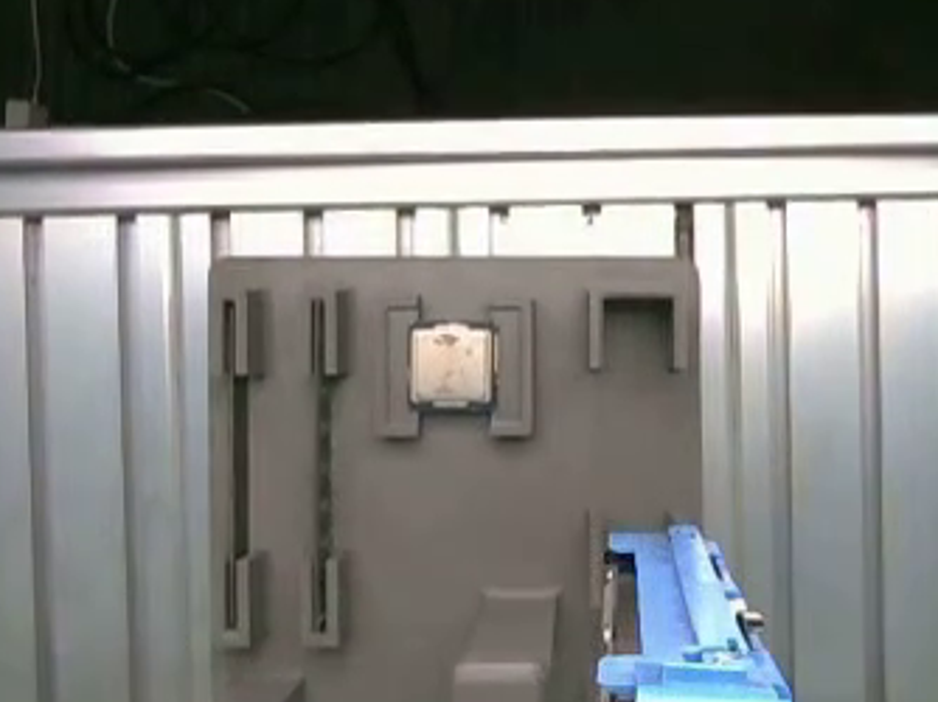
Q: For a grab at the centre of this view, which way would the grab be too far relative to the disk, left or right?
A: Left
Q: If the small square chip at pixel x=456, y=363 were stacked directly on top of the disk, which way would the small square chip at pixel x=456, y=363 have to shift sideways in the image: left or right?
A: Right
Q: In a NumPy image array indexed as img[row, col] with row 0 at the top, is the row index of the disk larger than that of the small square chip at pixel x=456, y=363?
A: Yes
